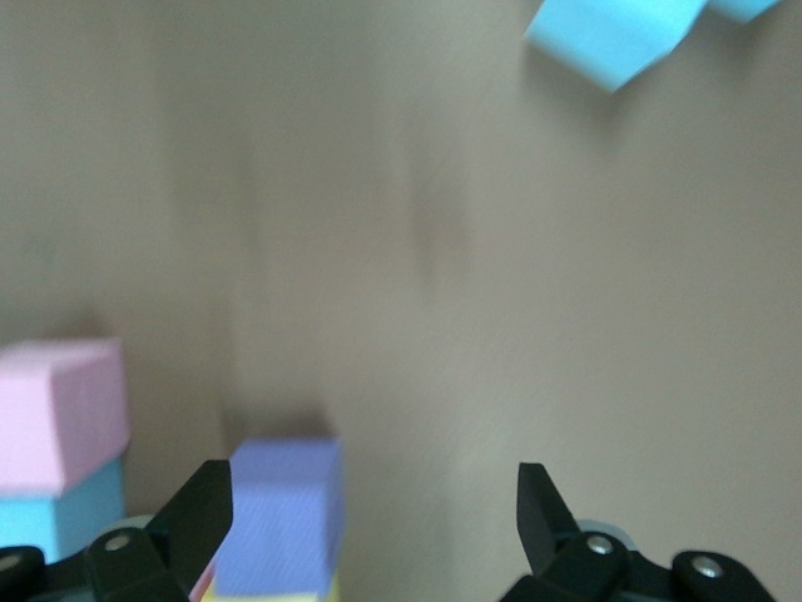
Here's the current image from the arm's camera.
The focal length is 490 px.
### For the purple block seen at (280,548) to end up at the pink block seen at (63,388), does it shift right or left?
Left

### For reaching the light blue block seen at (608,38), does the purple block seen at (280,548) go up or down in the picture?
Up

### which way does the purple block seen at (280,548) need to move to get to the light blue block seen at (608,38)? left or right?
Right

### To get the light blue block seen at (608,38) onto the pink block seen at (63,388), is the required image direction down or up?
Down

